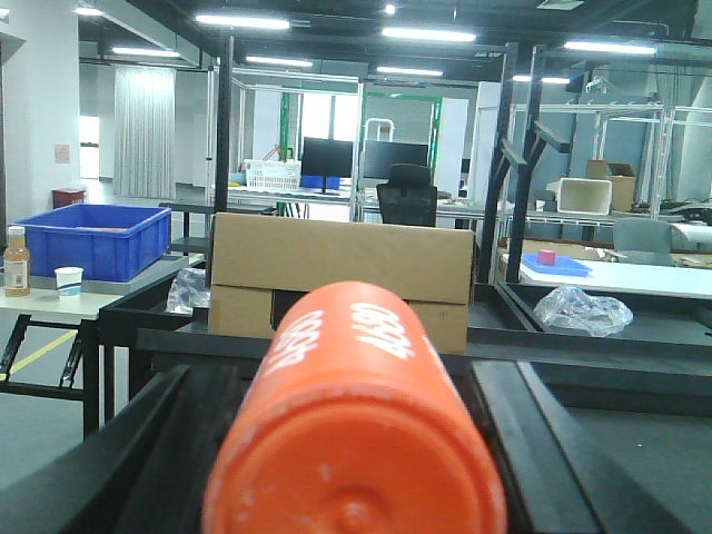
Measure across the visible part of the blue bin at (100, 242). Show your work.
Real size ≈ 46.2 cm
Edge pixels: (26, 240), (170, 245)
Size in pixels = √((170 − 26)² + (245 − 240)²) = 144 px
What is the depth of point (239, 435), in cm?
7.9
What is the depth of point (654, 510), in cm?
6.9
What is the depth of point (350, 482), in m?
0.076
